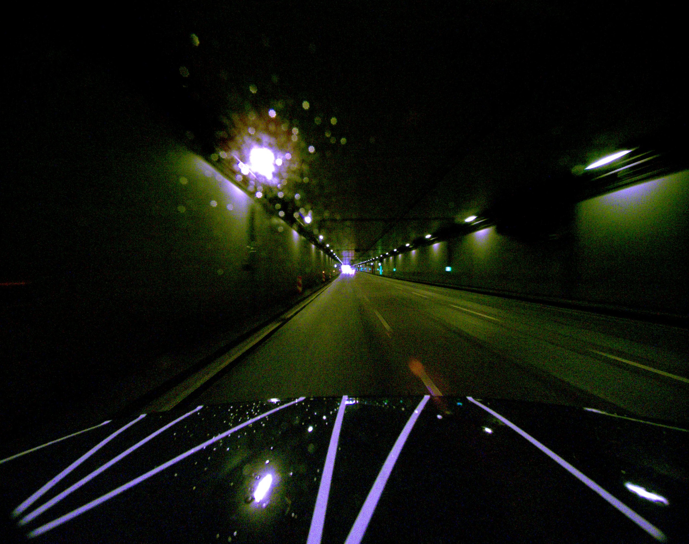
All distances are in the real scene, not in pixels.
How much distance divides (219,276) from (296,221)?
8.40 meters

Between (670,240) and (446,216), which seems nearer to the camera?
(670,240)

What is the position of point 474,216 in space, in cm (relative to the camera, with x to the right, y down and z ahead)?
(827, -375, 1552)

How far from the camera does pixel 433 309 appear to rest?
1011cm

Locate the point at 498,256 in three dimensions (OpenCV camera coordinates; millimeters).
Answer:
(9185, -1061, 14552)

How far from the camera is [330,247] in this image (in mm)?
36846

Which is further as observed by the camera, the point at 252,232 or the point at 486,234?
the point at 486,234

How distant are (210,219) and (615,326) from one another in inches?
437

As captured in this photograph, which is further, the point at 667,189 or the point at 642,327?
the point at 667,189

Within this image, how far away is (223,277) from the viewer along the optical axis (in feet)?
21.9

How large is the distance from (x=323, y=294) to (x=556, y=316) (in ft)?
42.0

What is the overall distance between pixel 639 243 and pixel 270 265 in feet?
42.2

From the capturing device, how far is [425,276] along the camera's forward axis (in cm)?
2834

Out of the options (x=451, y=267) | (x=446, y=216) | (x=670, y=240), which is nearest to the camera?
(x=670, y=240)

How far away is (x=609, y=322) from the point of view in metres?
7.07

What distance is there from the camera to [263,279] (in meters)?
9.89

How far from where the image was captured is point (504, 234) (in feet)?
42.4

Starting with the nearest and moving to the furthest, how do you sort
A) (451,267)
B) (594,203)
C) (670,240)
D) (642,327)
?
(642,327), (670,240), (594,203), (451,267)

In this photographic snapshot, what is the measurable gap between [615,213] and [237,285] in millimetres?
12735

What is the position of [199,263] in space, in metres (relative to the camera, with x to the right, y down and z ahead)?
(-3.40, -0.26, 5.63)

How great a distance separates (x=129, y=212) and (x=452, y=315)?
9114 millimetres

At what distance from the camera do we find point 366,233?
22680mm

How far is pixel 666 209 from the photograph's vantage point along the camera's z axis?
686cm
